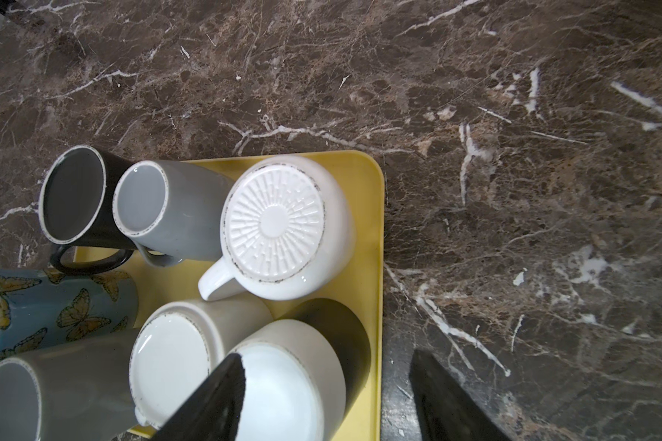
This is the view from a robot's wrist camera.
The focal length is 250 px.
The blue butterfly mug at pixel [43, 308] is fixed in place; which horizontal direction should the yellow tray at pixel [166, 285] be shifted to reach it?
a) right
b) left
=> b
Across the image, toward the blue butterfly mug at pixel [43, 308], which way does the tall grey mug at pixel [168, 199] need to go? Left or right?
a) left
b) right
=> a
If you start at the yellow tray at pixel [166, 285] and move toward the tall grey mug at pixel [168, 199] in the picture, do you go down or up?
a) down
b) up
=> b
